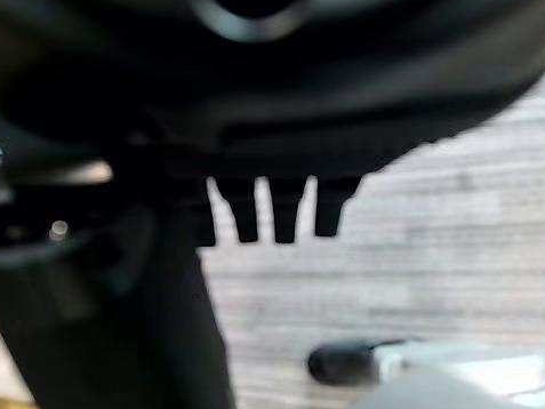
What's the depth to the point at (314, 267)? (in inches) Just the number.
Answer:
23.2
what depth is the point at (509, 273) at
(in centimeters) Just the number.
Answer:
49.2
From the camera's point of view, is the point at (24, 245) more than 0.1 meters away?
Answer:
Nope.
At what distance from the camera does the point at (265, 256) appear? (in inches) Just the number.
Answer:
24.7
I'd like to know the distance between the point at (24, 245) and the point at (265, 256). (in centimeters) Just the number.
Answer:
57.2
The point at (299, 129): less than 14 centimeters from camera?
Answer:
Yep.
